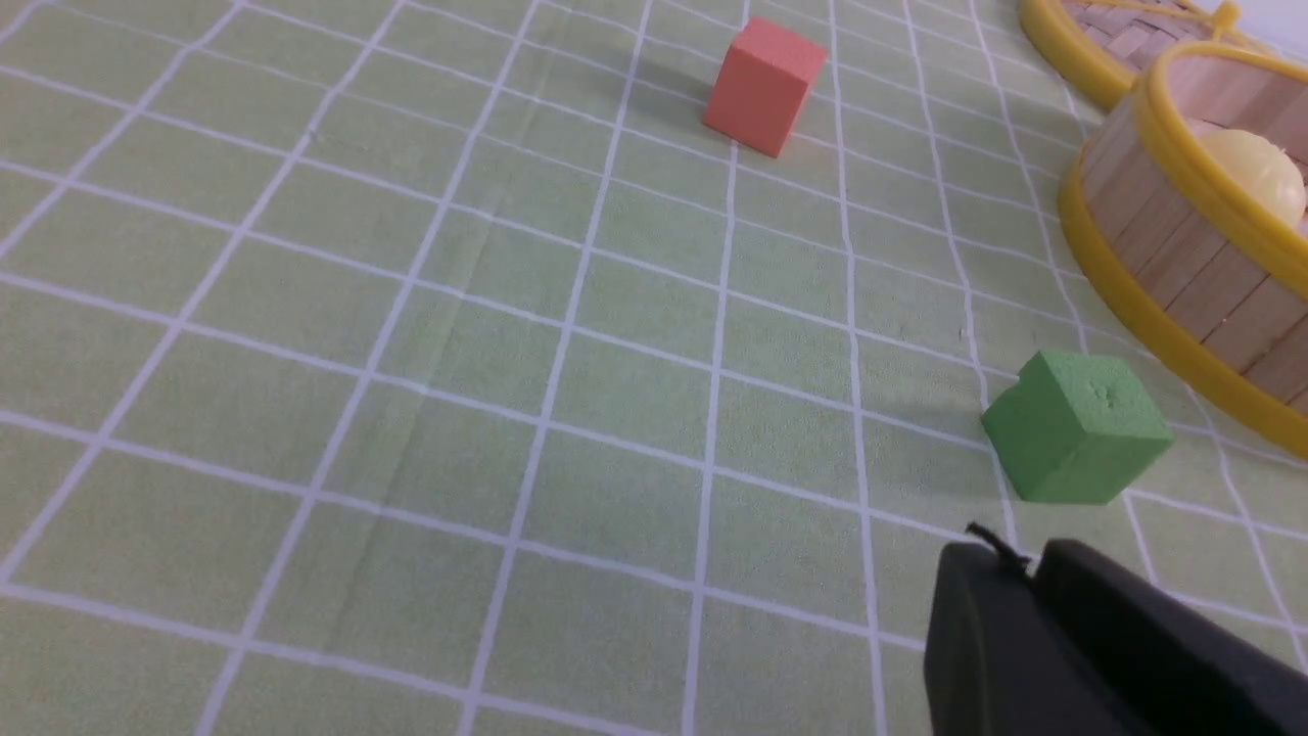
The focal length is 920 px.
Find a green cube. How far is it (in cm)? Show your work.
Location: (1076, 426)
Endpoints: (1012, 484), (1133, 373)
Apparent size = sqrt((1133 - 1012)**2 + (484 - 373)**2) = 164 px
Real size ~ 5.2 cm
Depth = focal length * real size / apparent size = 920 * 5.2 / 164 = 29.2 cm
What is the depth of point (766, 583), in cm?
23.8
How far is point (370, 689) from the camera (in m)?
0.191
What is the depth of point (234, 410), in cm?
22.5
